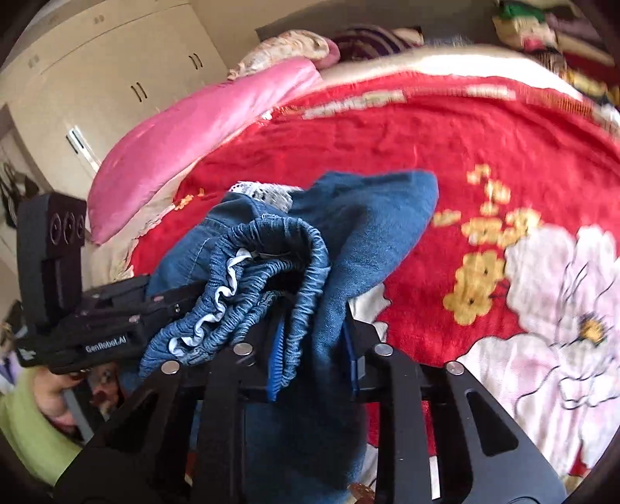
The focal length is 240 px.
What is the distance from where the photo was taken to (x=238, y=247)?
121 millimetres

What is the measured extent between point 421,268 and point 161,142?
754 millimetres

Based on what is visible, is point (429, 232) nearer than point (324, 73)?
Yes

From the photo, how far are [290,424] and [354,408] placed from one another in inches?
1.26

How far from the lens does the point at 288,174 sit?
26.6 cm

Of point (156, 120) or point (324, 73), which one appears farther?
point (324, 73)

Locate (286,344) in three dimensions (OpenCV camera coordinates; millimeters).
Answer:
(-10, 42, 97)

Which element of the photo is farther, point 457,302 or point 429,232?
point 429,232

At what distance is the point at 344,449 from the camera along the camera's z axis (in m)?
0.073

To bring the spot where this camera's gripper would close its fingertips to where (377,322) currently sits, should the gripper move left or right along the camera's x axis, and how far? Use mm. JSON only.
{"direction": "right", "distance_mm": 34}

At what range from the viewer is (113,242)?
1.541 ft

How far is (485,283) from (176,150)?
750mm

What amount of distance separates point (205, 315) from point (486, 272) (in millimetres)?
148

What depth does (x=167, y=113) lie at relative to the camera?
68.0cm

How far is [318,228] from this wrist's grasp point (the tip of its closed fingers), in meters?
0.050

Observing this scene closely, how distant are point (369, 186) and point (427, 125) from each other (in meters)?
0.164

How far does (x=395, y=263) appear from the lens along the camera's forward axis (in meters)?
0.113

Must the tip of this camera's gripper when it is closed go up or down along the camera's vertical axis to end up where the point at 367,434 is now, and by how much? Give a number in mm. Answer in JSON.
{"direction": "down", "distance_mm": 44}

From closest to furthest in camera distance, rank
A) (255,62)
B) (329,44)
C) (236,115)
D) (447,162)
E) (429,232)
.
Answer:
(429,232) < (447,162) < (236,115) < (255,62) < (329,44)

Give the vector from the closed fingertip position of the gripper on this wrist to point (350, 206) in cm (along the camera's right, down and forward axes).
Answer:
(2.2, -6.0, 0.6)

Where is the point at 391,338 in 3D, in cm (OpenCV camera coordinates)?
(4.0, 4.5, 10.7)

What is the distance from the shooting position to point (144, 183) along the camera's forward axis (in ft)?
1.822

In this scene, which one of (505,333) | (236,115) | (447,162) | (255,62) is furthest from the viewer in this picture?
(255,62)

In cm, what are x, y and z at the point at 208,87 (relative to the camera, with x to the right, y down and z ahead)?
(-45.9, -72.7, 83.8)

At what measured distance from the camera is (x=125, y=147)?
58.5cm

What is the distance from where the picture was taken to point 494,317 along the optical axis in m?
0.091

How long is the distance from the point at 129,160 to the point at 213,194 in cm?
52.0
